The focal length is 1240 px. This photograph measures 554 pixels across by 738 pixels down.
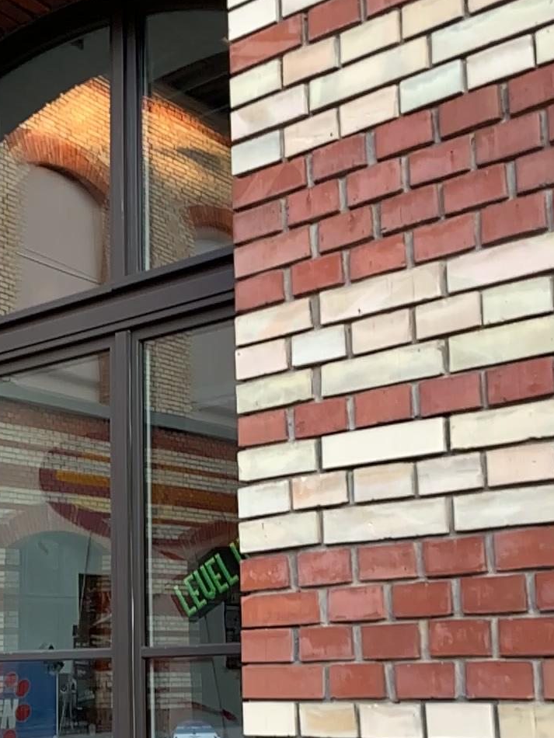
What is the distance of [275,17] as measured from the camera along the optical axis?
8.44 ft

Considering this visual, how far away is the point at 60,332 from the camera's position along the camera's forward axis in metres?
3.14

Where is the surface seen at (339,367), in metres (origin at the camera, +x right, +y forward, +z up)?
(0.12, 2.32, 0.00)

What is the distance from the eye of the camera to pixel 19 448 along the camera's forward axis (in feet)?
15.9

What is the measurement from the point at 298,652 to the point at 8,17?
1904 mm

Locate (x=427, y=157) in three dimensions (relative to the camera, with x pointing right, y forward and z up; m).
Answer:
(0.26, 2.29, 0.37)

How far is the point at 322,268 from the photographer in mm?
2388

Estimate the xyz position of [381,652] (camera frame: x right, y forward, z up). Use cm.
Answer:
(18, 216, -50)

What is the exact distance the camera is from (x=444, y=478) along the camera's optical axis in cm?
215

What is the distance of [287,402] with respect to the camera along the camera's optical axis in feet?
7.81

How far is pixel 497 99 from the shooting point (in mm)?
2233

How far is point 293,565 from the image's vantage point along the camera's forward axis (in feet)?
7.56

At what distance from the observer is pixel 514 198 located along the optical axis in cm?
218
